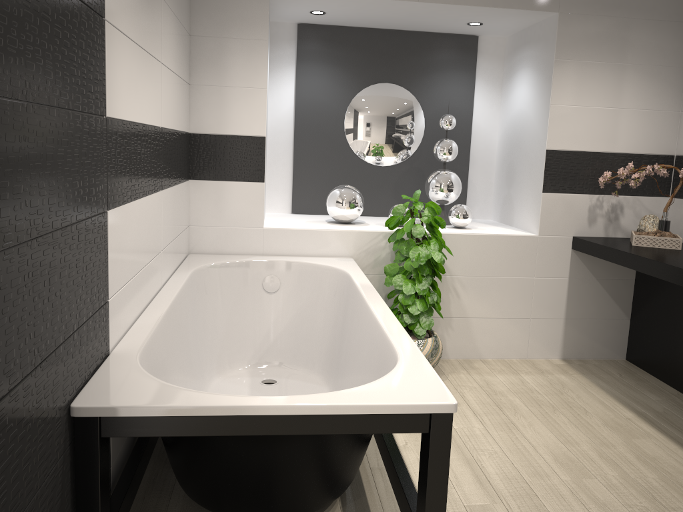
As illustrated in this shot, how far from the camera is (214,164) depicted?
3.56 meters

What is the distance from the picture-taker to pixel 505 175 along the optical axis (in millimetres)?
4443

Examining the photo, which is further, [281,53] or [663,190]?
[281,53]

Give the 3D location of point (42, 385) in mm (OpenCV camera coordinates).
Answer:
(-664, 330, 1312)

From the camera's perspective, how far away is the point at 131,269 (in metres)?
2.13

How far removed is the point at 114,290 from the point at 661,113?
3.55 meters

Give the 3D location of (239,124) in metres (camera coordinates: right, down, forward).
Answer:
(-0.61, -0.67, 3.55)

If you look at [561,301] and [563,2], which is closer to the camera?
[563,2]

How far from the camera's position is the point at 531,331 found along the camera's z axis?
3.96m

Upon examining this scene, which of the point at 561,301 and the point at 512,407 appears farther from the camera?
the point at 561,301

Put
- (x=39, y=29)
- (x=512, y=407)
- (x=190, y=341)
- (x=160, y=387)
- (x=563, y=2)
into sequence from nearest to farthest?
(x=39, y=29), (x=160, y=387), (x=190, y=341), (x=512, y=407), (x=563, y=2)

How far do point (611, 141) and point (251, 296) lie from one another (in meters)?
2.50

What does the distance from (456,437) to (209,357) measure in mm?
1394

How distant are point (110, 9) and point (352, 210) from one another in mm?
2340

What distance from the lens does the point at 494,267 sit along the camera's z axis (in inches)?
152

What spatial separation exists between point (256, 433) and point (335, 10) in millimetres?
3056

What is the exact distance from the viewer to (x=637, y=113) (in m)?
3.82

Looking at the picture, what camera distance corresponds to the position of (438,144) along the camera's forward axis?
4187mm

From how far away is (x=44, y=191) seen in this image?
129 cm

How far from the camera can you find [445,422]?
1607 mm

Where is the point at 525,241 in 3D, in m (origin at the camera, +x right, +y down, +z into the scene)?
(1.21, 0.03, 3.86)

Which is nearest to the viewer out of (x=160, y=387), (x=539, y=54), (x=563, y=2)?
(x=160, y=387)

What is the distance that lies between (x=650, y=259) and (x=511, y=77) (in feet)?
6.07
